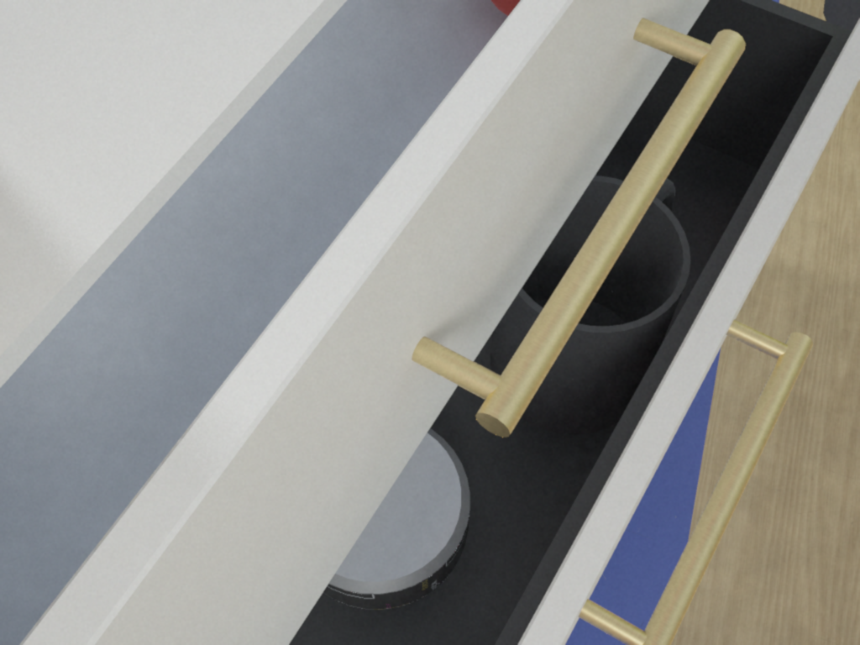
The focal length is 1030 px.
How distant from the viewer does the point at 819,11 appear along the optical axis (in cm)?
193.0

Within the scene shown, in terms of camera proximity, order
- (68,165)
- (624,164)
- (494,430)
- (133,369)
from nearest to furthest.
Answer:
(68,165) → (494,430) → (133,369) → (624,164)

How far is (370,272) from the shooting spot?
9.10 inches

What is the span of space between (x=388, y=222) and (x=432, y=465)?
0.807 feet

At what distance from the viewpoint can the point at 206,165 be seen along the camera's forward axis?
0.413m

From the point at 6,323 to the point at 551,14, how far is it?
15.5 cm

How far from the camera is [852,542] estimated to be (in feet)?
4.673

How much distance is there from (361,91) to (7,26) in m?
0.194

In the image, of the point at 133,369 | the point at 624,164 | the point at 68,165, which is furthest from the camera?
the point at 624,164

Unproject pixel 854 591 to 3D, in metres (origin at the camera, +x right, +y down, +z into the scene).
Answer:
(0.574, 0.364, 1.390)

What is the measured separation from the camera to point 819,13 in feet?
6.323

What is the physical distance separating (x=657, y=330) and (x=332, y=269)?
0.788ft

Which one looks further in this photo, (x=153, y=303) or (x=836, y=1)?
(x=836, y=1)

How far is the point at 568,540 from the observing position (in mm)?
375

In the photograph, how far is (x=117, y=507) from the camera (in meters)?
0.342

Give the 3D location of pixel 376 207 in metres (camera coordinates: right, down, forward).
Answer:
(-0.012, -0.027, 0.239)

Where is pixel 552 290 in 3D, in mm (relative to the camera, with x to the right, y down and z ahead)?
(64, -17, 539)

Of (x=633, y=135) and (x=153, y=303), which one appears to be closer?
(x=153, y=303)

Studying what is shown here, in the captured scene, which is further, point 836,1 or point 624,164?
point 836,1

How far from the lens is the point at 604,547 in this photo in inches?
13.67

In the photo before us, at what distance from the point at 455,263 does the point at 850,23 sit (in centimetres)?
54.9

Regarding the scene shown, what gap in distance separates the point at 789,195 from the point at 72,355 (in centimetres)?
28.7

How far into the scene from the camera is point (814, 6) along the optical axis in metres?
1.936
